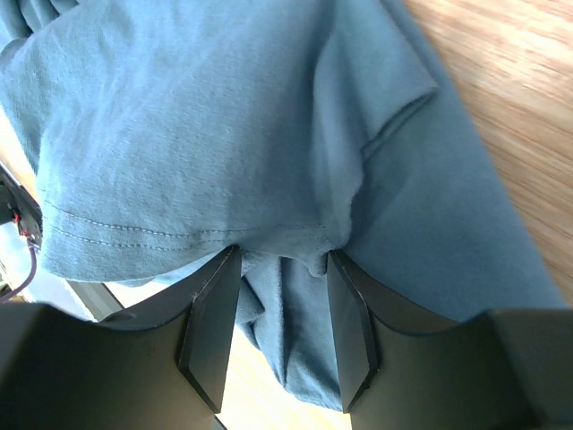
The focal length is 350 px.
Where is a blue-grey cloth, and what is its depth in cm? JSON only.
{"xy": [293, 130], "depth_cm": 12.0}
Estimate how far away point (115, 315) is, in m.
0.076
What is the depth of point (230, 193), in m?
0.121
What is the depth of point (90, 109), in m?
0.154
